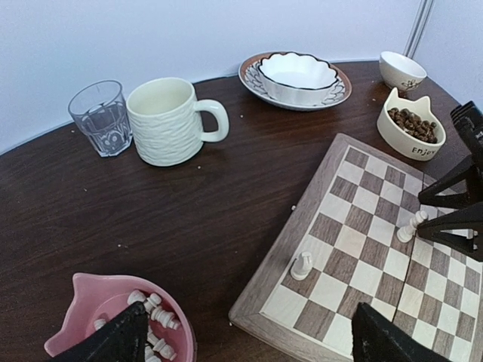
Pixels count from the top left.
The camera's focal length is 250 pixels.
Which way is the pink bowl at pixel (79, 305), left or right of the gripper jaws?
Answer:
left
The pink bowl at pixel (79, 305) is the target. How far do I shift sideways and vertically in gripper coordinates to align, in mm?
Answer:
161 millimetres left and 91 millimetres down
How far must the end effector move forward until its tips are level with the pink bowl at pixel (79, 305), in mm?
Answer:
59 millimetres
